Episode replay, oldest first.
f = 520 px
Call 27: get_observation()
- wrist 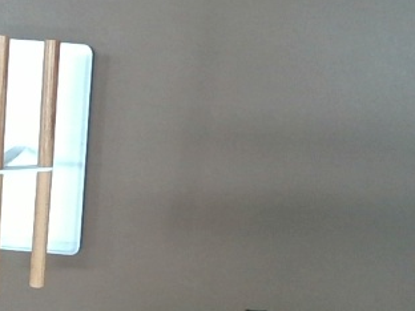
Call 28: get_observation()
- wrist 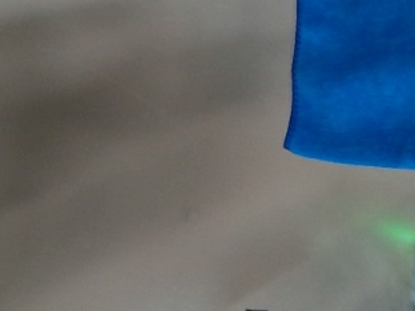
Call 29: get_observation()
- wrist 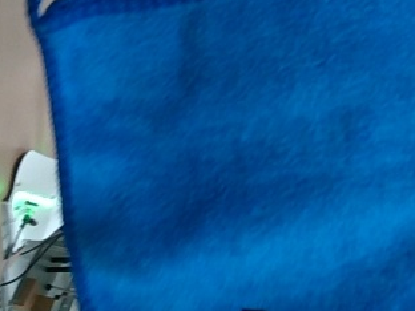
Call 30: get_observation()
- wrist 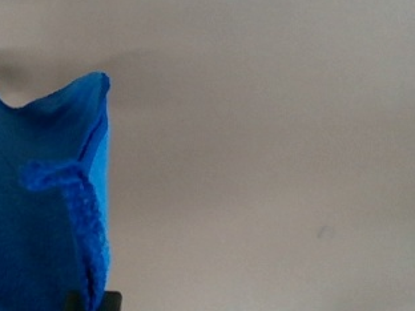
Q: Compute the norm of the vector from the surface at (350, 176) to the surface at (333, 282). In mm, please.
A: 166
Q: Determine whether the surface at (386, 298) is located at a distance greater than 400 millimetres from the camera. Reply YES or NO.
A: YES
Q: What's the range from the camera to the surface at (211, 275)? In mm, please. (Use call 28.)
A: 730
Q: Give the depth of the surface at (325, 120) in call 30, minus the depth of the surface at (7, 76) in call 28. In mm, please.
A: 159
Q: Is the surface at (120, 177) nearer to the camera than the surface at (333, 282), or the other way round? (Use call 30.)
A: surface at (120, 177)
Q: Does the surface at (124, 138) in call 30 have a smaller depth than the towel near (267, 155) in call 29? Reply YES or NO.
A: NO
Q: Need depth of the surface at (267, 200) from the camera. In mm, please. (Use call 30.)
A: 642
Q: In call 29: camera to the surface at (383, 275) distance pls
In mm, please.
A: 185
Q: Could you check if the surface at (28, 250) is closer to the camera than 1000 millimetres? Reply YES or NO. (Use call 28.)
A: YES
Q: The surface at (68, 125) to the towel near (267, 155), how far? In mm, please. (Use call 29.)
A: 65
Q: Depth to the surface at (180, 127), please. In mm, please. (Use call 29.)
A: 167
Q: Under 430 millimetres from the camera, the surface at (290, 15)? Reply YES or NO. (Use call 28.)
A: NO
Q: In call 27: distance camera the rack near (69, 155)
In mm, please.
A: 562
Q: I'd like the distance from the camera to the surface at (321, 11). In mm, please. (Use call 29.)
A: 167
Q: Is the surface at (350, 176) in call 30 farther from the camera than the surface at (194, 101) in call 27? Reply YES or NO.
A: YES
